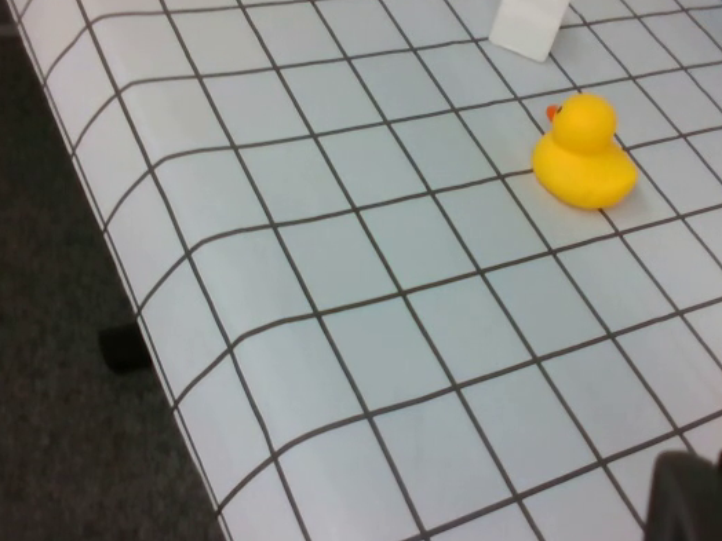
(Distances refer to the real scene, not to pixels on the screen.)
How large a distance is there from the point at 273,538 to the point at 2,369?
102.4 centimetres

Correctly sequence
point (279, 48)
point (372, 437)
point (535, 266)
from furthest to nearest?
1. point (279, 48)
2. point (535, 266)
3. point (372, 437)

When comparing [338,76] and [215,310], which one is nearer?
[215,310]

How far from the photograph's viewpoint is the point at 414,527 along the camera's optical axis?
0.959 feet

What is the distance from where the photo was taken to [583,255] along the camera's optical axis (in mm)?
387

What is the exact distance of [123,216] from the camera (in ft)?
1.217

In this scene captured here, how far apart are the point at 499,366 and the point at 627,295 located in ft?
0.260

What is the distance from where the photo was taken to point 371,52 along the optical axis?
0.444 m

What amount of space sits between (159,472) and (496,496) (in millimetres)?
928

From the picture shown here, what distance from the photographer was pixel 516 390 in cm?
33.5

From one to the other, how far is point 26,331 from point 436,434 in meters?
1.063

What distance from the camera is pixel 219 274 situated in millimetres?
342

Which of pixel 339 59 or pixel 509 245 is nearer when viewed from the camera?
pixel 509 245

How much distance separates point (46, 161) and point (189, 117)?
1141 mm

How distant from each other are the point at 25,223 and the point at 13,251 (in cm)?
5.7

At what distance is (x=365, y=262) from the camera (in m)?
0.359

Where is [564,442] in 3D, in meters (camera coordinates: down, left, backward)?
(0.067, -0.079, -0.325)

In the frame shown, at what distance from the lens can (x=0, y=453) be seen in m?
1.127

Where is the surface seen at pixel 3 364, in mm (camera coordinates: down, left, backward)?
(134, 510, -1202)

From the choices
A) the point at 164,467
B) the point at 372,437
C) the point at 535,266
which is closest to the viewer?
the point at 372,437

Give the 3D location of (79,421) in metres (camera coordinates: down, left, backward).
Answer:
(0.213, 0.394, -1.175)

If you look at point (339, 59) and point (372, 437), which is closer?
point (372, 437)

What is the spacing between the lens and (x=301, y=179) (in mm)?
380
